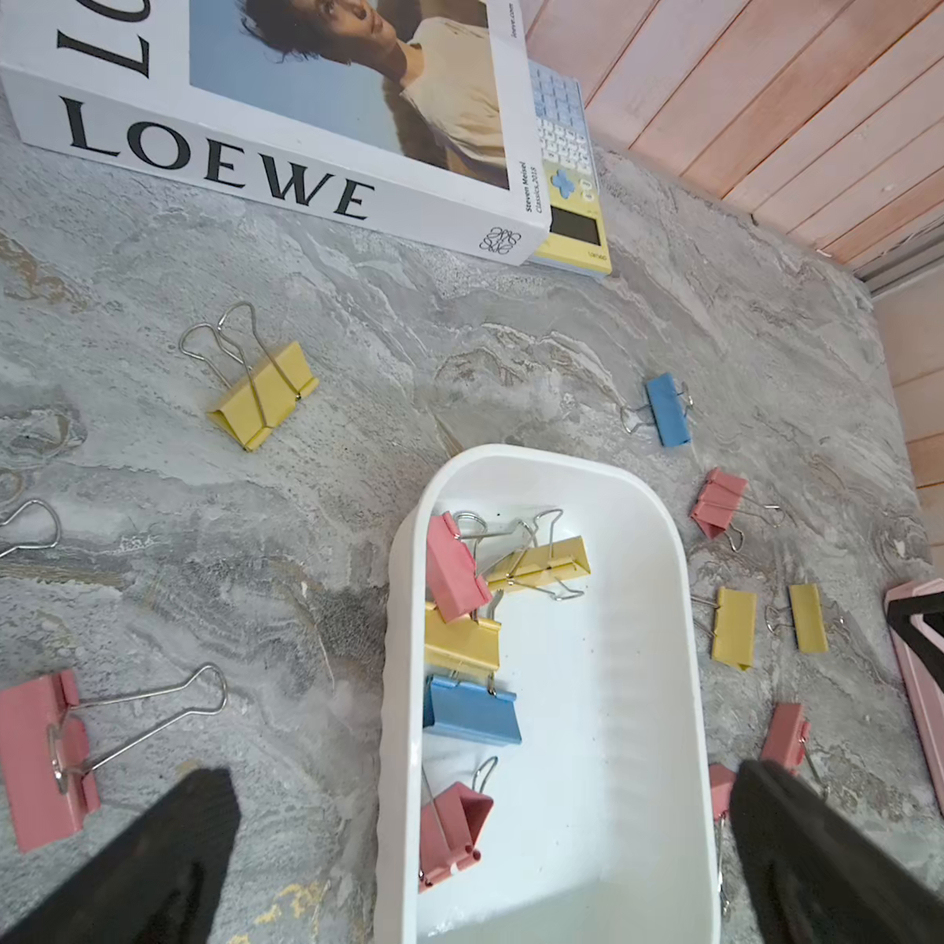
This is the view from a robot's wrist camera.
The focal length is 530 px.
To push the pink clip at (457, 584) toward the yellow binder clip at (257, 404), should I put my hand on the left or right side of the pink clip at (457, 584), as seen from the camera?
right

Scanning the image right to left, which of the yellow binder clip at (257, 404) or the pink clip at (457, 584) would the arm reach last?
the yellow binder clip

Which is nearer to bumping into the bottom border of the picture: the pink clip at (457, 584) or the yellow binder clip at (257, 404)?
the pink clip

